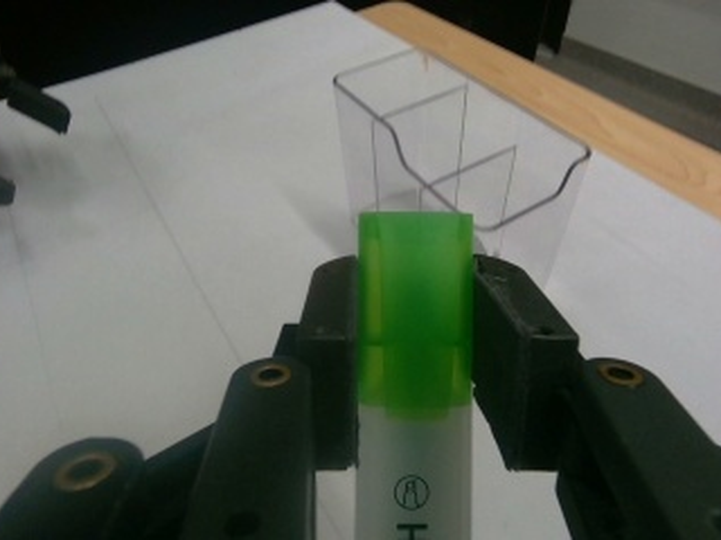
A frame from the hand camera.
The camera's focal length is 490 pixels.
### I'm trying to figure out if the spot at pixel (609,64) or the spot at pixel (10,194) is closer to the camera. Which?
the spot at pixel (10,194)

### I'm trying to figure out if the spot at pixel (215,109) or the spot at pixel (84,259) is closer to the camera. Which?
the spot at pixel (84,259)

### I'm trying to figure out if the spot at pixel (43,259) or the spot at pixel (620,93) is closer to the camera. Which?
the spot at pixel (43,259)

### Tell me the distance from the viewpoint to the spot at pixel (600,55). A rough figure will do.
166 cm

